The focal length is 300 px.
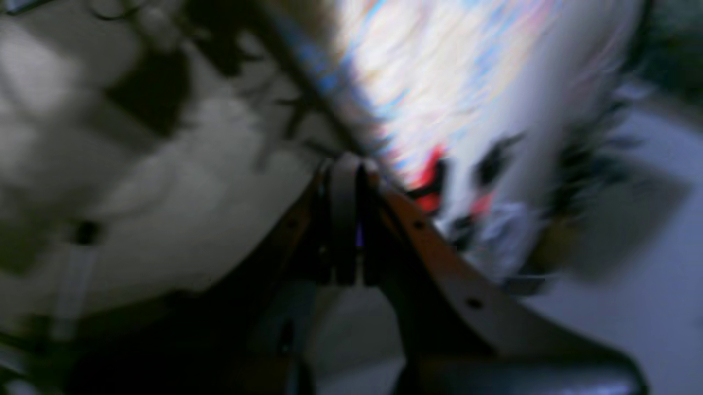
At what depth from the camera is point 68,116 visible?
0.411ft

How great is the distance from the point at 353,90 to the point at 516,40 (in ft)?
0.995

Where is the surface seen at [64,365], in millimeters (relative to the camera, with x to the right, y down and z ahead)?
(-165, 96, 171)

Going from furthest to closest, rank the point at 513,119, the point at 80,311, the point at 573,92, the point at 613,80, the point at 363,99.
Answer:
the point at 613,80 > the point at 573,92 > the point at 513,119 > the point at 363,99 > the point at 80,311

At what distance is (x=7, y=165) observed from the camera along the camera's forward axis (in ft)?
0.391

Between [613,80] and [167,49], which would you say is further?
[613,80]

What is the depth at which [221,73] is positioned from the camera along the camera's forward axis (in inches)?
6.33

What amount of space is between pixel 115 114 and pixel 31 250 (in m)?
0.074

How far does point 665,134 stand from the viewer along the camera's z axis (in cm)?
140.9

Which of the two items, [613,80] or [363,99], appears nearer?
[363,99]

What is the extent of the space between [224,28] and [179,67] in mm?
30

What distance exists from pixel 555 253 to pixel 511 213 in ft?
2.590

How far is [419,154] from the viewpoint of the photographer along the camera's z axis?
0.361 meters

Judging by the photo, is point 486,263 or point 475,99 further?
point 486,263

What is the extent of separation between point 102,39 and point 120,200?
75mm

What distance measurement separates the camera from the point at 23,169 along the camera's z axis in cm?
12.3

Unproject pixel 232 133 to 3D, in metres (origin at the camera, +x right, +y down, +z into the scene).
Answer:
(-0.071, -0.039, 0.181)

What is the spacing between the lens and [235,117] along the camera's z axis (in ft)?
0.583

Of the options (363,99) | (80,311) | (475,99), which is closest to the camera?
(80,311)

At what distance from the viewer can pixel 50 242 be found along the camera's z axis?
0.462ft

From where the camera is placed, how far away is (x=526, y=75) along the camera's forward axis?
1.598 ft

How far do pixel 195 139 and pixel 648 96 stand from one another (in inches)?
58.40

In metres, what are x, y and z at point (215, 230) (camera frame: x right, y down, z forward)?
(-0.091, 0.022, 0.203)
